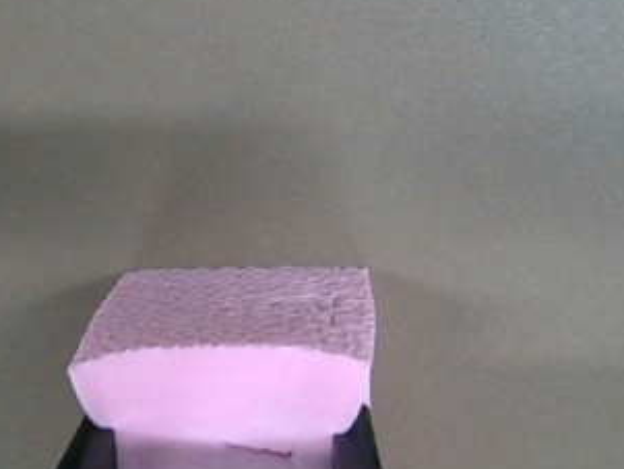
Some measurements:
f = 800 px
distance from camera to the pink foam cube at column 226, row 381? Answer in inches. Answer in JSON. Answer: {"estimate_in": 6}
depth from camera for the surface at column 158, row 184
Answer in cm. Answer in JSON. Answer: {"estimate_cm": 19}
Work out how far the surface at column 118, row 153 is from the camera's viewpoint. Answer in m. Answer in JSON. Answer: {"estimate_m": 0.19}
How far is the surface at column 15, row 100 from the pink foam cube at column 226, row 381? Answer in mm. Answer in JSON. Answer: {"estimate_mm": 94}
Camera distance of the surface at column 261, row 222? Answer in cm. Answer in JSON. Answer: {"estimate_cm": 20}
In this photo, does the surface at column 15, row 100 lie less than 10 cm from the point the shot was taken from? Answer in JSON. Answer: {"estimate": false}
